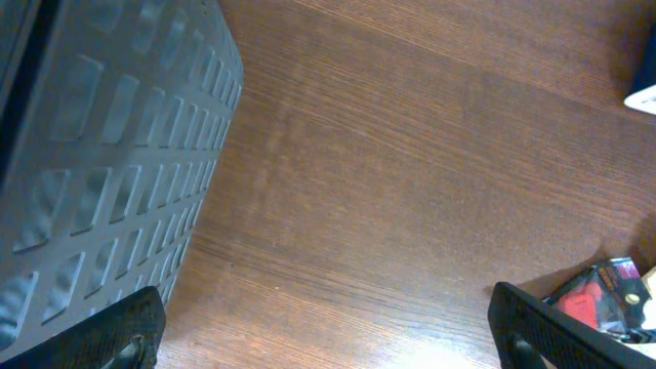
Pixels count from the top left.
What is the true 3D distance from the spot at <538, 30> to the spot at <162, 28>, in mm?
~345 mm
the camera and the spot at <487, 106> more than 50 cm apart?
no
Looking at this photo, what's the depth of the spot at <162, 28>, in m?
That's 0.140 m.
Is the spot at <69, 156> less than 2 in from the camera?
no
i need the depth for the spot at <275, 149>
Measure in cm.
33.7 cm, roughly.
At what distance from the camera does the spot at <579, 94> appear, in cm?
Roughly 32.8 cm from the viewpoint.
